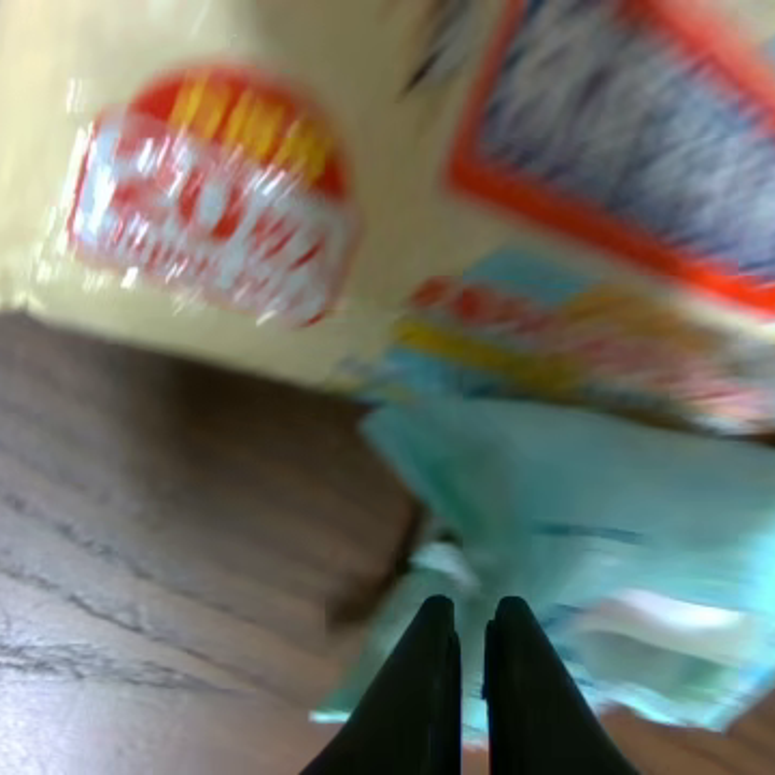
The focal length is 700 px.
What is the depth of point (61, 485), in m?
0.12
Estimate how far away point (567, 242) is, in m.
0.12
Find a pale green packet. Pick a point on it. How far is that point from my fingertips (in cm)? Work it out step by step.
Where the fingertips would meet: pixel (460, 636), depth ≈ 9.5 cm
Pale green packet: pixel (694, 550), depth ≈ 13.2 cm
Ahead = object depth - fingertip depth = 13.2 - 9.5 = 3.7 cm
Right of the fingertips ≈ 4.4 cm
Down from the fingertips ≈ -0.3 cm
Distance = sqrt(ahead^2 + right^2 + down^2) = sqrt(3.7^2 + 4.4^2 + (-0.3)^2) = 5.8 cm
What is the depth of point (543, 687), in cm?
6.8
